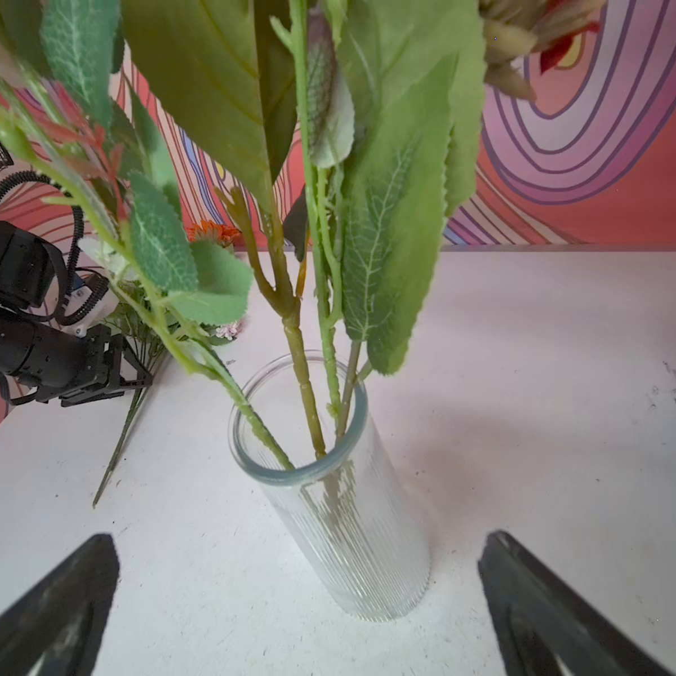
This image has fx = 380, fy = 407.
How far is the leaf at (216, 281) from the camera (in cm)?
12.7
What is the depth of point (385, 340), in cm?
13.2
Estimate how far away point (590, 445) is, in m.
0.306
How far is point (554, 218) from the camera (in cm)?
46.6
